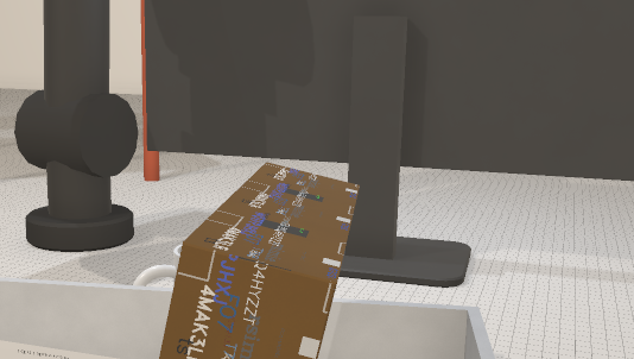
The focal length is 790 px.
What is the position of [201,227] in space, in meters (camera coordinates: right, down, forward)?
(-0.048, 0.020, 0.324)

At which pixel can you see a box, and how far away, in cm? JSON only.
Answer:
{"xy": [245, 337], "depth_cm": 30.3}

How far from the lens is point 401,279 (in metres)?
0.844

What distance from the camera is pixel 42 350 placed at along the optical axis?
1.356ft

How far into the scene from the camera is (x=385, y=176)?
886 millimetres

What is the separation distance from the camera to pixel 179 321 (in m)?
0.305

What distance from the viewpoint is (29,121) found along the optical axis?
93.7cm

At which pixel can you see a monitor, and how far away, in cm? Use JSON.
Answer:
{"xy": [410, 56], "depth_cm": 88.4}

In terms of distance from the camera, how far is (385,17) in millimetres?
858

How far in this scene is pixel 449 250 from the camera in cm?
95.0

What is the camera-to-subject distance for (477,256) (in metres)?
0.965
